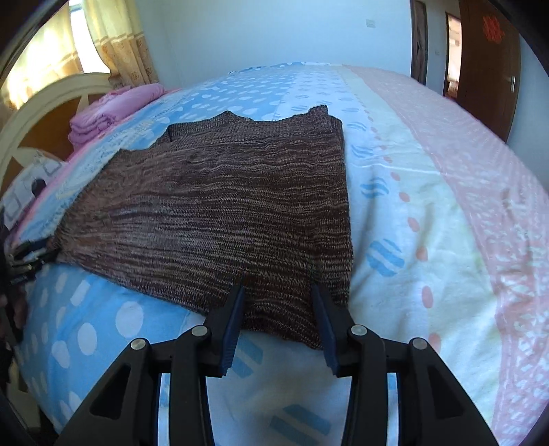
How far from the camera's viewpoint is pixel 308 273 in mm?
122

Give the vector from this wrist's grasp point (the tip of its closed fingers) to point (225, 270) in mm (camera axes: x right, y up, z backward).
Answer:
(-34, 15, -2)

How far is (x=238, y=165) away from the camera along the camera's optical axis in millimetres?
200

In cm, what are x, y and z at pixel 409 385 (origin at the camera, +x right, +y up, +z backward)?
(4.6, -5.1, -4.8)

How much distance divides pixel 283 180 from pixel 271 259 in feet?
0.25

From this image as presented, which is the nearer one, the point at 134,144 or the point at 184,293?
the point at 184,293

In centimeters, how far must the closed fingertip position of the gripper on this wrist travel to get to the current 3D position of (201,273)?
5.2

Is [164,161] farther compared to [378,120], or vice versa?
[378,120]

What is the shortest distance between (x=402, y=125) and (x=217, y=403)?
39.6 centimetres

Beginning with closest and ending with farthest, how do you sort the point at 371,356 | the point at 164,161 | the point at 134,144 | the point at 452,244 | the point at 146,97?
the point at 371,356, the point at 452,244, the point at 164,161, the point at 134,144, the point at 146,97

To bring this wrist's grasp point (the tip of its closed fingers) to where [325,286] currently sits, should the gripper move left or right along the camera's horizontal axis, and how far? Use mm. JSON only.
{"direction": "right", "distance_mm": 24}

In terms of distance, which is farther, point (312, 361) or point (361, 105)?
point (361, 105)

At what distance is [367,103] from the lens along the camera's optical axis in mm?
332

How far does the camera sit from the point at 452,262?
113mm

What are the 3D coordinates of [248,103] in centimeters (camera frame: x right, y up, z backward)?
(-5.8, 27.6, -37.5)

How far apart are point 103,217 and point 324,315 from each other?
0.902 ft

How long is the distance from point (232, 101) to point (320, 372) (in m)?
0.53

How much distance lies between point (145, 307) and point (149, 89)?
142.8 centimetres

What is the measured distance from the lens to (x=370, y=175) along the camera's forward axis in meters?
0.18

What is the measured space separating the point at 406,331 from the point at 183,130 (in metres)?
0.40

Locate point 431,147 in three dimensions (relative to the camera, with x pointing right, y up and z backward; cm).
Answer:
(21.6, 12.4, -21.5)

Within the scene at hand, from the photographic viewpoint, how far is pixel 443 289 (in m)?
0.10

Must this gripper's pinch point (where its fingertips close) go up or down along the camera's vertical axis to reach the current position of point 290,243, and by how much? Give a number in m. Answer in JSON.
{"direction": "up", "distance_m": 0.032}

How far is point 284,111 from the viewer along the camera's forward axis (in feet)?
1.03

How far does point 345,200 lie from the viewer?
14.7cm

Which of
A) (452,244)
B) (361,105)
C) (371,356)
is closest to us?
(371,356)

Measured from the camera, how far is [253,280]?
124mm
